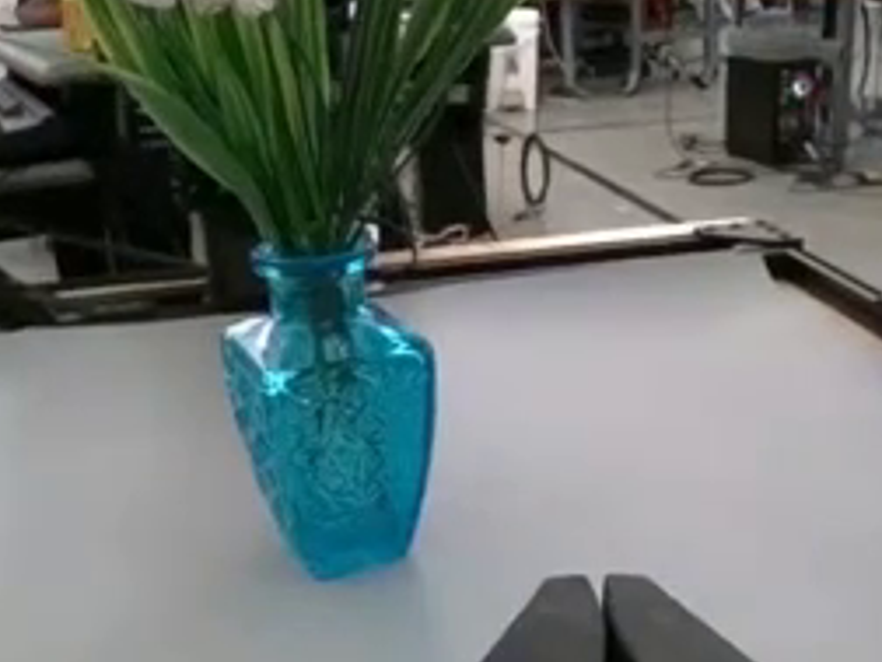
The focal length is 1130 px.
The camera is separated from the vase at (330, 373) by 421 millimetres.
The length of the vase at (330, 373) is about 127 millimetres.
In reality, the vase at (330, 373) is 80 millimetres wide.
